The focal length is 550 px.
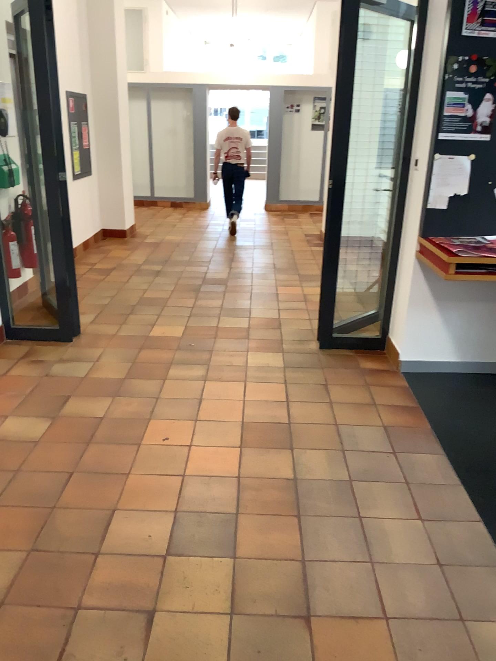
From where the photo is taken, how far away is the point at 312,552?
2064 mm

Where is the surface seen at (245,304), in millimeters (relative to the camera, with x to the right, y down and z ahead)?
(-14, -164, 4871)

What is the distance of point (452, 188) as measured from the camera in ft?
10.5

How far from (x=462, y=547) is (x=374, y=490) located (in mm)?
430

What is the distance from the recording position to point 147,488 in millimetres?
2406

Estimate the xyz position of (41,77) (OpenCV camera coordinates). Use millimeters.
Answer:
(-1292, -1545, 3465)

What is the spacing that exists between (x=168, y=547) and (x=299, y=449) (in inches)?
35.1

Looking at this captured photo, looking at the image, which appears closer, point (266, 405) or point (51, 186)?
point (266, 405)

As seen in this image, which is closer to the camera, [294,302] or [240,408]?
[240,408]

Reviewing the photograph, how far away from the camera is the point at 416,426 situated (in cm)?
297

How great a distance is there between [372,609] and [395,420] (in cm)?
132

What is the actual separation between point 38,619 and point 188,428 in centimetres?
125

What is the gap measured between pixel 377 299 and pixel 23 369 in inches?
111

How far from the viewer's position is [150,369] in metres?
3.58

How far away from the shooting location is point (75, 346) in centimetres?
392

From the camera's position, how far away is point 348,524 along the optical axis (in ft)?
7.27

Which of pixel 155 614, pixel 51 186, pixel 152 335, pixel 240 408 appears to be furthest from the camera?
pixel 152 335

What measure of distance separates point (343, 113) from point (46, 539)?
9.59ft

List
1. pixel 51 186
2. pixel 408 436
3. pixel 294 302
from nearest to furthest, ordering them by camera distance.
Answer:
pixel 408 436, pixel 51 186, pixel 294 302

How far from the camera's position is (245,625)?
5.77ft

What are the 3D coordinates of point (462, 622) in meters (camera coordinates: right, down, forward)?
(0.70, 0.97, 1.79)

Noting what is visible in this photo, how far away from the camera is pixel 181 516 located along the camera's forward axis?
224 centimetres
